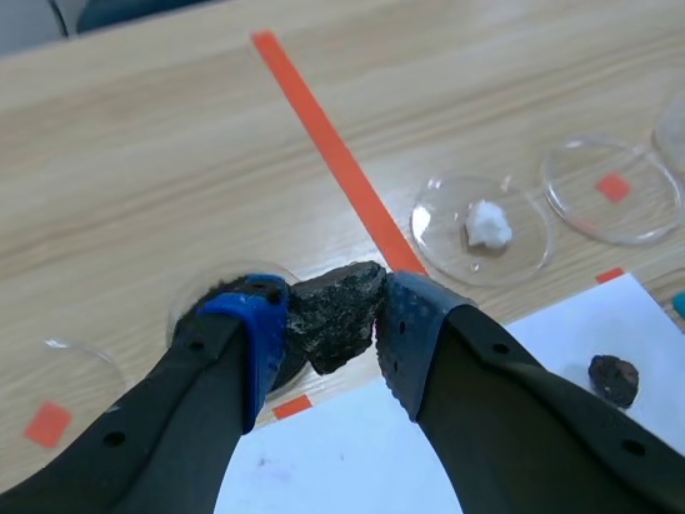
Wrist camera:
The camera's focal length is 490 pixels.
In the camera image, which way should you not move to go from the dark mineral at (333, 307) toward the rough grey-black mineral at (614, 375), left or right?
=> left
With view-space z negative in front of the camera, would the rough grey-black mineral at (614, 375) or the dark mineral at (333, 307) have a z of greater magnitude? Answer the dark mineral at (333, 307) or the rough grey-black mineral at (614, 375).
=> the rough grey-black mineral
Suppose the dark mineral at (333, 307) and the rough grey-black mineral at (614, 375) swapped spots. In the image, which side of the rough grey-black mineral at (614, 375) would the dark mineral at (333, 307) then be on: left or right?
=> right
